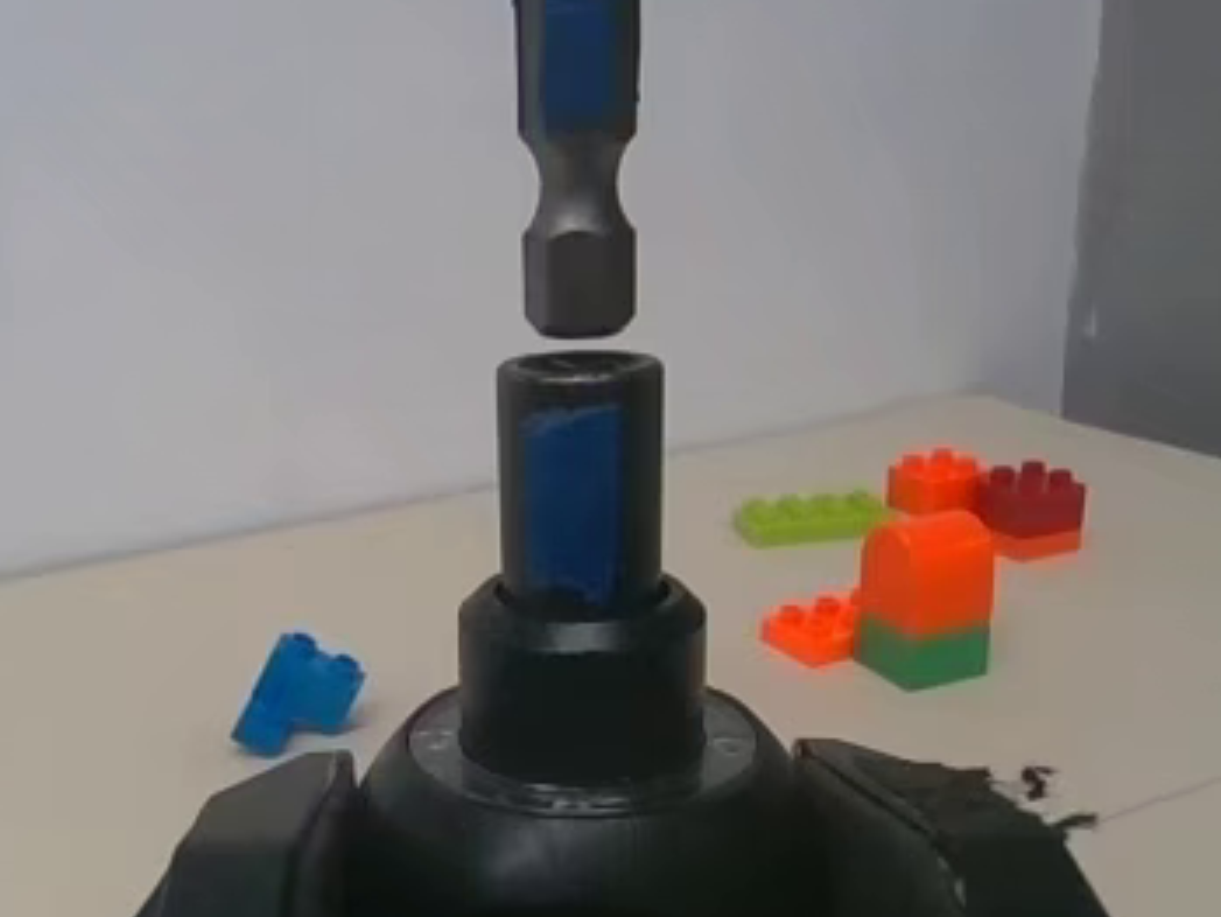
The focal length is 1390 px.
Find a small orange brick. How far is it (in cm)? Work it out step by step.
Position in the image: (816, 635)
Endpoints: (760, 631), (855, 631)
Size in pixels = 855 - 760 = 95 px
Real size ≈ 3.3 cm
Depth = focal length * real size / size in pixels = 1390 * 3.3 / 95 = 48.3 cm
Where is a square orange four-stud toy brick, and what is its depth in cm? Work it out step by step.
Position in the image: (932, 572)
Endpoints: (862, 574), (991, 574)
Size in pixels = 991 - 862 = 129 px
Real size ≈ 4.1 cm
Depth = focal length * real size / size in pixels = 1390 * 4.1 / 129 = 44.2 cm
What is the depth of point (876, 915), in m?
0.083
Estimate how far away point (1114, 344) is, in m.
0.812
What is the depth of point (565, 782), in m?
0.086
